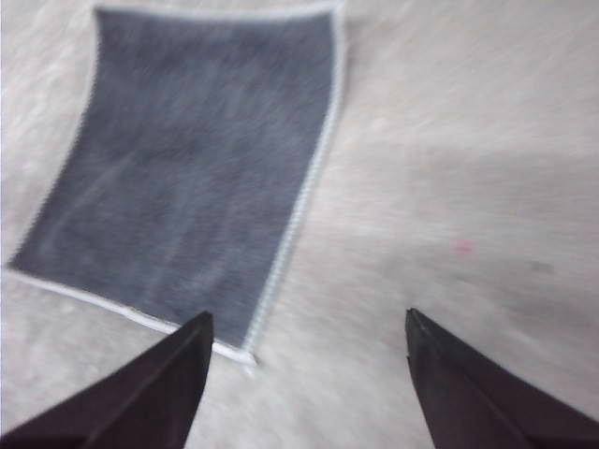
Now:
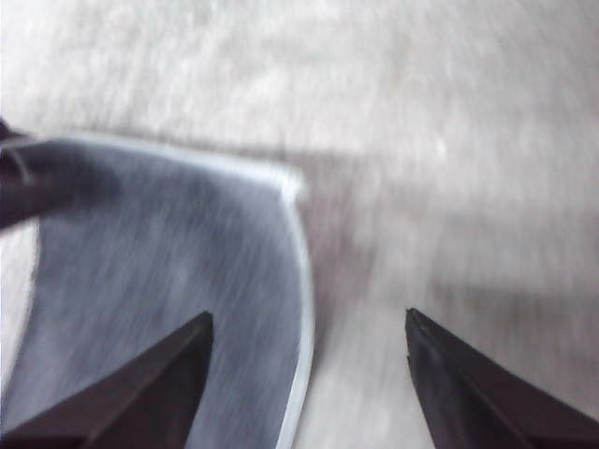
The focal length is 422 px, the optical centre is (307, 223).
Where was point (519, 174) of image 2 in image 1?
[443, 16]
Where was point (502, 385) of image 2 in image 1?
on the gripper
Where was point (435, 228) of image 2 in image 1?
[405, 42]
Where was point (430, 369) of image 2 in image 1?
on the gripper
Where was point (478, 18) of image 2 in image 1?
out of view
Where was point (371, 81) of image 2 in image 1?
out of view
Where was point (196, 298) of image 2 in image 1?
[250, 103]
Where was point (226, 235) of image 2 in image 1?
[272, 67]
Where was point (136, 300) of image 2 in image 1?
[194, 116]
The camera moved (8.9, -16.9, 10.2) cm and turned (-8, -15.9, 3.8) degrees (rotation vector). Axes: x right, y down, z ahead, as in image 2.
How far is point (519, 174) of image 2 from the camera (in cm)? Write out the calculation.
Same point in image 1: (443, 16)
Lens distortion: small
Corrected for the turn = (443, 16) rotated by (8, 15.9, -3.8) degrees = (590, -118)
Shift in y = -118 - 174 = -292 px
Pixels from centre = -118 - 223 = -341 px
Depth = (focal length * move down - pixels from centre * move ahead) / shift = (422 * (-16.9) - (-341) * 10.2) / (-292) = (-7131.8 - (-3478.2)) / (-292) = -3653.6 / (-292) = 12.5 cm
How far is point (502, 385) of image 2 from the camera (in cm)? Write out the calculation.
Same point in image 1: it moves with the camera, so can't triangulate
Depth by eye ~ 8.2 cm
